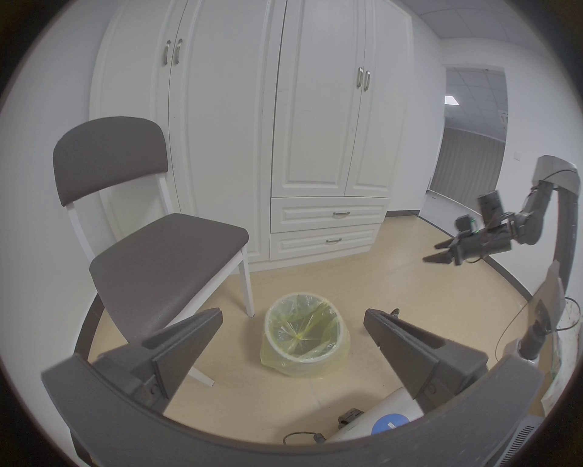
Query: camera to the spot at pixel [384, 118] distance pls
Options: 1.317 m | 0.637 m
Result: 0.637 m
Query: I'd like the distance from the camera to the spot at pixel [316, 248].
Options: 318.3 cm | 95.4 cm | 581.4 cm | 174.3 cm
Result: 95.4 cm
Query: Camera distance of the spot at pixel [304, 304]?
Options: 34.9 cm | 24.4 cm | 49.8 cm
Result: 49.8 cm
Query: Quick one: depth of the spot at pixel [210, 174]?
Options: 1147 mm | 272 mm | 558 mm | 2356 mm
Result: 558 mm
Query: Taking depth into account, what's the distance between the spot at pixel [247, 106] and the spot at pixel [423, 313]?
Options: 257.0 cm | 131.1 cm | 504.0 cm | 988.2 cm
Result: 131.1 cm
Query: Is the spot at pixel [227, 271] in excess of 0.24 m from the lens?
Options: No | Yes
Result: Yes
